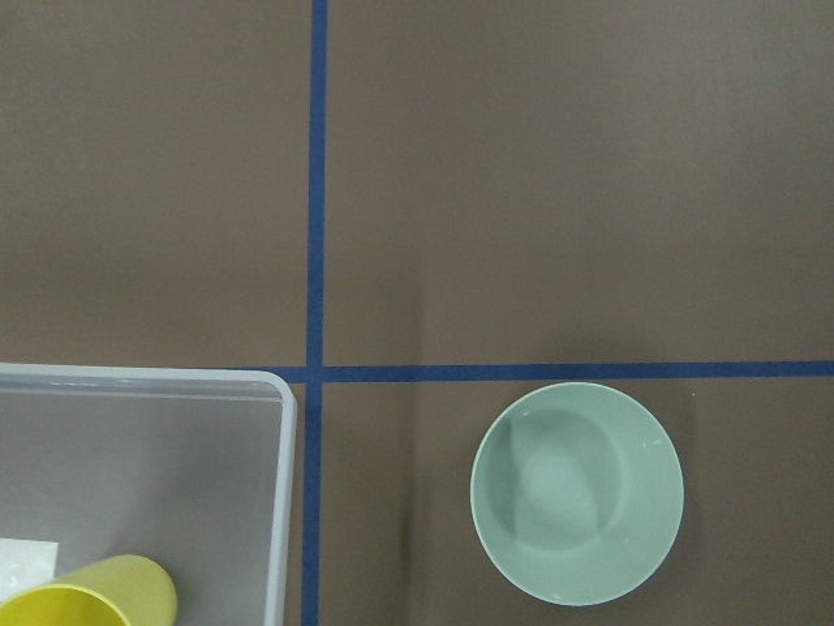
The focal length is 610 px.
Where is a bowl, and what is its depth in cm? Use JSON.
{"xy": [577, 483], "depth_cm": 37.6}
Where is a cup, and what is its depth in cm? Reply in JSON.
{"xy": [125, 590], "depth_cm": 29.5}
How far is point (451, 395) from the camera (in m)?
0.38
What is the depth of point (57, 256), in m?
0.36
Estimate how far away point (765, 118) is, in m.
0.41
